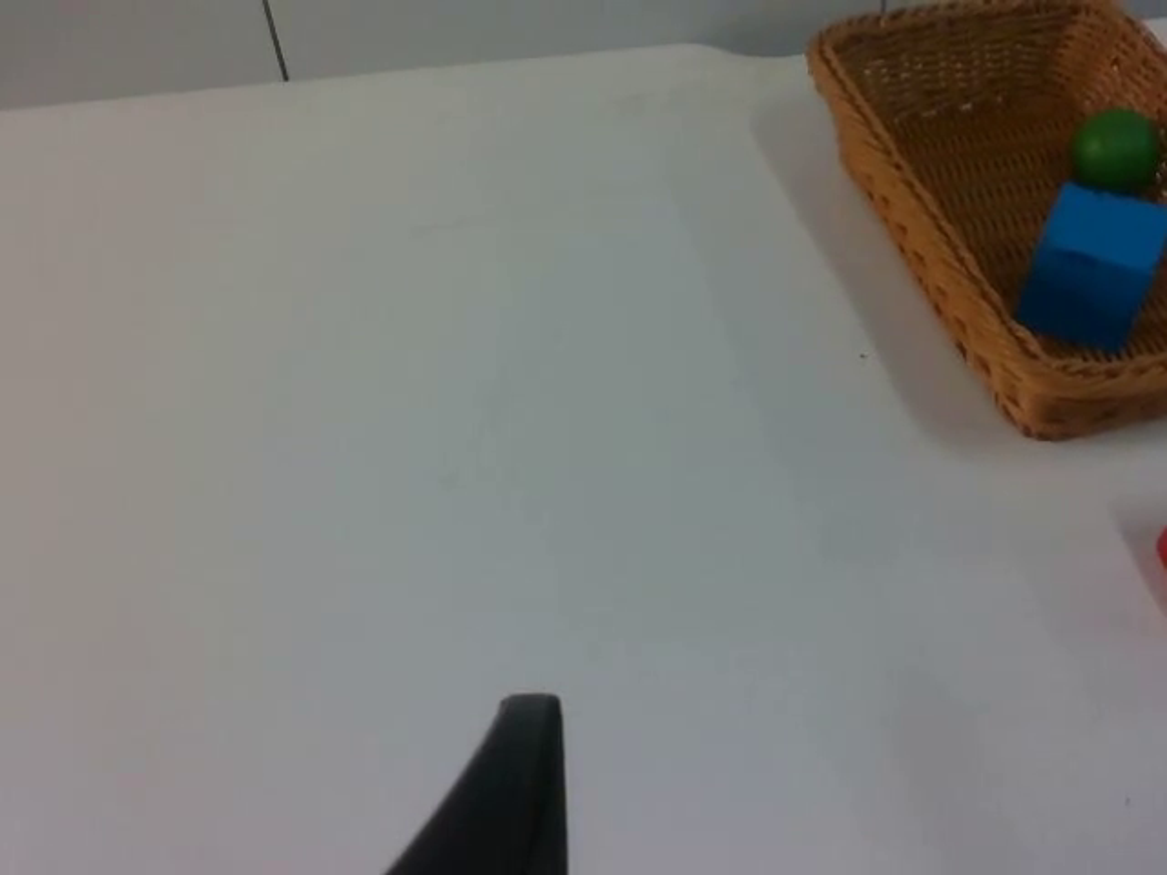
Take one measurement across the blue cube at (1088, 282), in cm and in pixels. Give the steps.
True size ≈ 6.9 cm
Edge pixels: (1069, 339), (1118, 195)
Apparent size = sqrt((1118 - 1069)^2 + (339 - 195)^2) = 152 px
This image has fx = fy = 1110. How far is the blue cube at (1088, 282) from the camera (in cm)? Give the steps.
Depth = focal length * true size / apparent size = 1110 * 6.9 / 152 = 50.4 cm
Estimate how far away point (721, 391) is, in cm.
54.4
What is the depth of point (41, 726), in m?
0.44
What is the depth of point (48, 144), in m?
0.70
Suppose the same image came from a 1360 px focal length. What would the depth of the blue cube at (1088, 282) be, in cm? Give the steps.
Depth = focal length * true size / apparent size = 1360 * 6.9 / 152 = 61.7 cm
